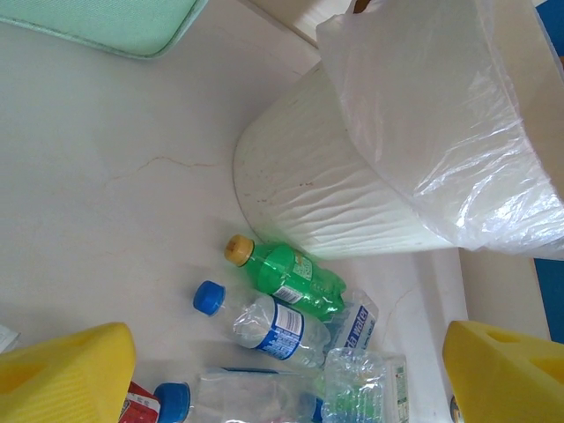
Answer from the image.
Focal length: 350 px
(1) How close are the fingertips to the yellow cap, distance-wise, in cm?
Solution: 26.8 cm
(2) Teleop check — nudging the hand 40 cm forward, would it still be short of the bottle at x=283, y=273?
Solution: No
